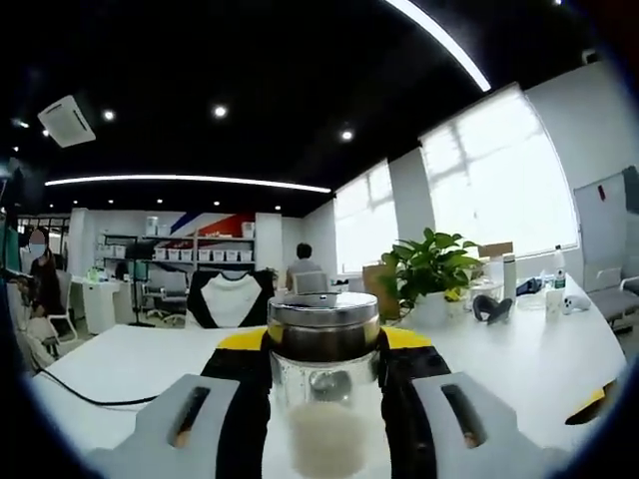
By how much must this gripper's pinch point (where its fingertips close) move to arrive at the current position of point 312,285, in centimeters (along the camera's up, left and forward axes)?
(-52.9, 16.7, 233.6)

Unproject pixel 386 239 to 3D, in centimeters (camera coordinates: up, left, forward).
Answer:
(-2.5, -92.7, 312.3)

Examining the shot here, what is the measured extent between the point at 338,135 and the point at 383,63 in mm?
1382

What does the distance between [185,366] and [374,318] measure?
0.537 m

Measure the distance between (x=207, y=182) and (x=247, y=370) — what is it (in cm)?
464.6

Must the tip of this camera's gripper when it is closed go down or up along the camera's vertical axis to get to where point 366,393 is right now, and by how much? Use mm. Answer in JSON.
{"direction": "down", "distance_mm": 22}

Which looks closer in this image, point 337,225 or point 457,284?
point 457,284

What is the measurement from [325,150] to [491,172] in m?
2.465

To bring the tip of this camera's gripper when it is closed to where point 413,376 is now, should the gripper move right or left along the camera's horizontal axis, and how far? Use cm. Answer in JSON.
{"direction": "right", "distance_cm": 3.3}

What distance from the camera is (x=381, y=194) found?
323.4cm

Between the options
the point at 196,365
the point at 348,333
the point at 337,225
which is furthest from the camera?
the point at 337,225

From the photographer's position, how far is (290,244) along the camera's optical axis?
5.285 meters

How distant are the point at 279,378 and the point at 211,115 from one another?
9.756 ft

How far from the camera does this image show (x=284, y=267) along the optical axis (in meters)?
4.966

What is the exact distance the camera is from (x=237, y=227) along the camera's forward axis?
4.870 metres

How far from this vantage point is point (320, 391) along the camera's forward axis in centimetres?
7.1

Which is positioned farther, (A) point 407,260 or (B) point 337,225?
(B) point 337,225

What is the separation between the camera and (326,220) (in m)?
4.754

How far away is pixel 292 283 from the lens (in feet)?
8.389

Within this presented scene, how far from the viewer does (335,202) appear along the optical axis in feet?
14.674

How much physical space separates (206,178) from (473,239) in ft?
13.009

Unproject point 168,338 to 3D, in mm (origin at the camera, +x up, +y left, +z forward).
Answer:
(-358, 557, 519)

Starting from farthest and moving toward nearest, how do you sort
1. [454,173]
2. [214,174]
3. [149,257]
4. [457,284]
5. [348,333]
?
[214,174], [149,257], [454,173], [457,284], [348,333]

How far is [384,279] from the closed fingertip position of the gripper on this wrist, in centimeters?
65.2

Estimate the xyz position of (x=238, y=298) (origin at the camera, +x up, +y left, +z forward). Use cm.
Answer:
(-29.6, 42.4, 91.8)

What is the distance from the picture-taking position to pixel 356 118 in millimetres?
2495
